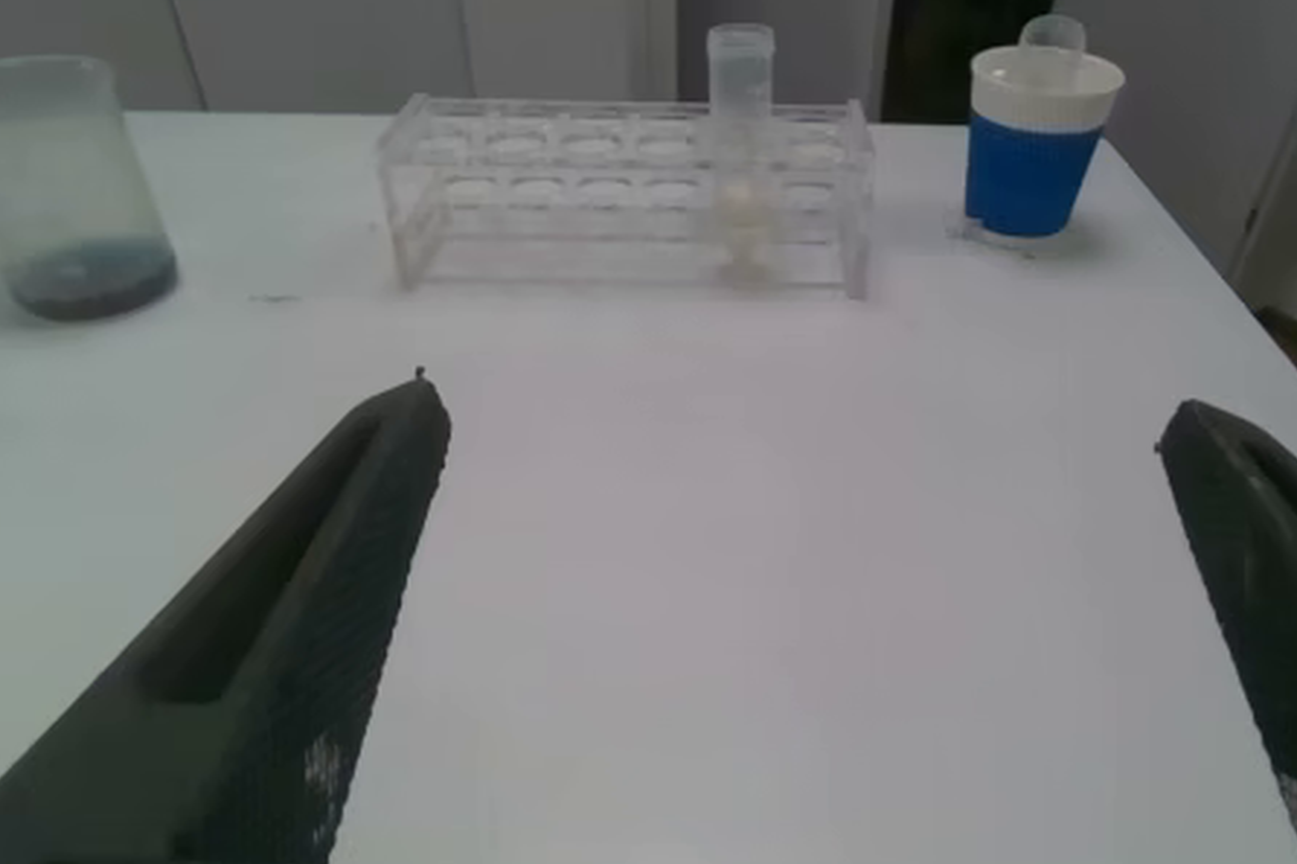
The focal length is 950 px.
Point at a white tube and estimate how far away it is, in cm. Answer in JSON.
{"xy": [740, 146], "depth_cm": 46.3}
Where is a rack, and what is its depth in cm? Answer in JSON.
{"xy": [626, 190], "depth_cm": 49.6}
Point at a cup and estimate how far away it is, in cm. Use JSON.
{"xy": [1039, 144], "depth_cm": 48.6}
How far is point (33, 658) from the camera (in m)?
0.303
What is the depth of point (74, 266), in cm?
43.7
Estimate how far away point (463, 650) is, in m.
0.308
